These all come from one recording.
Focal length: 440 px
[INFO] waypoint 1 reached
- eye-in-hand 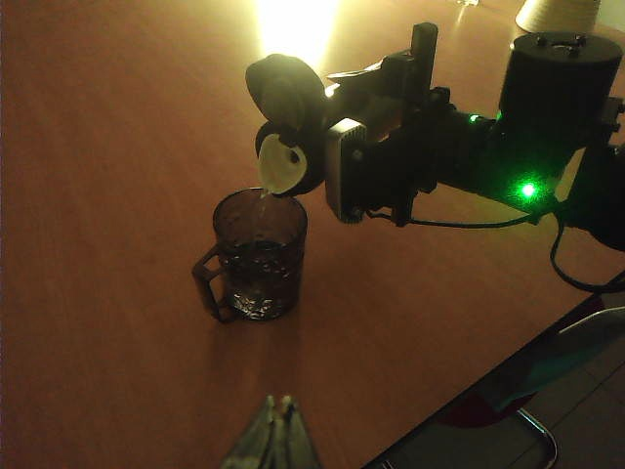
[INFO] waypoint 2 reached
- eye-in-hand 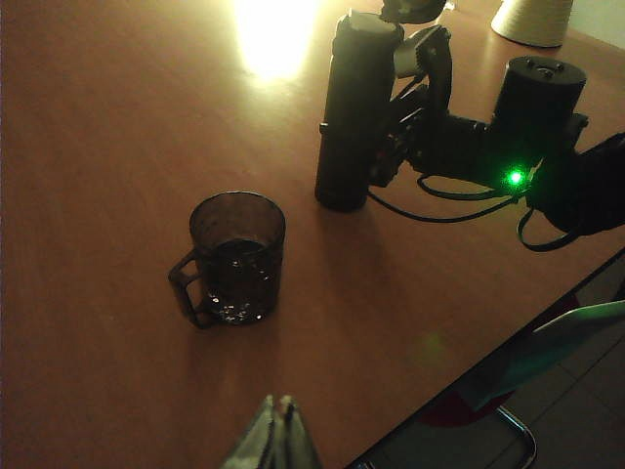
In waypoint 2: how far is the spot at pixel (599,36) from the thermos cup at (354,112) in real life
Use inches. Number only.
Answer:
40.0
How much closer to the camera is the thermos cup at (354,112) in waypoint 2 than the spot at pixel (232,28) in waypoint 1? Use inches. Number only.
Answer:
18.5
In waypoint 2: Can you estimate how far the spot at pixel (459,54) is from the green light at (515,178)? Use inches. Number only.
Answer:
25.0
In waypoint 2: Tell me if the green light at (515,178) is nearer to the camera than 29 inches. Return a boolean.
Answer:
true
